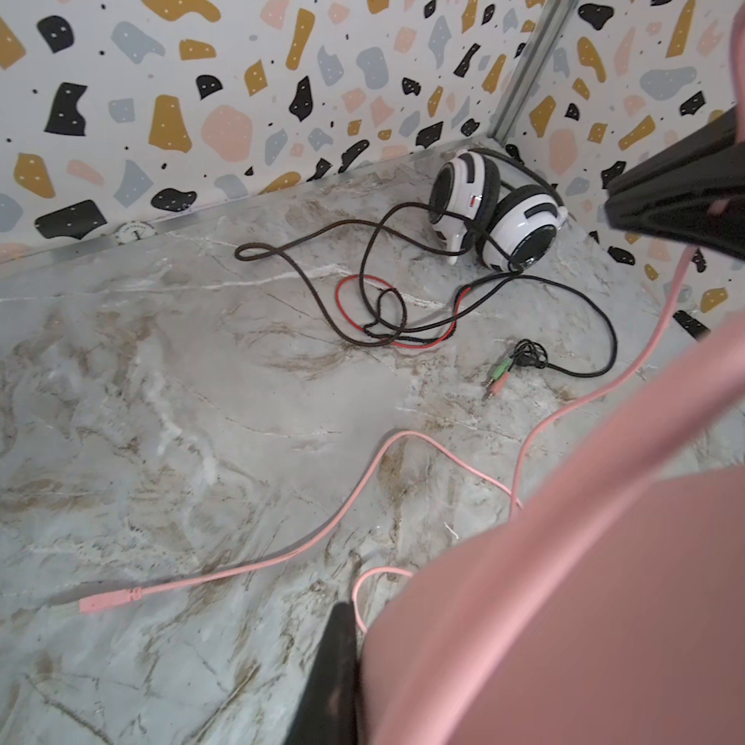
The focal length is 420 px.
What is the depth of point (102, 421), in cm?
33.5
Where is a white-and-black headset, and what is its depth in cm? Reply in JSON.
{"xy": [522, 218], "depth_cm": 47.0}
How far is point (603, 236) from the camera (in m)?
0.699
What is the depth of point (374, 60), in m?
0.493
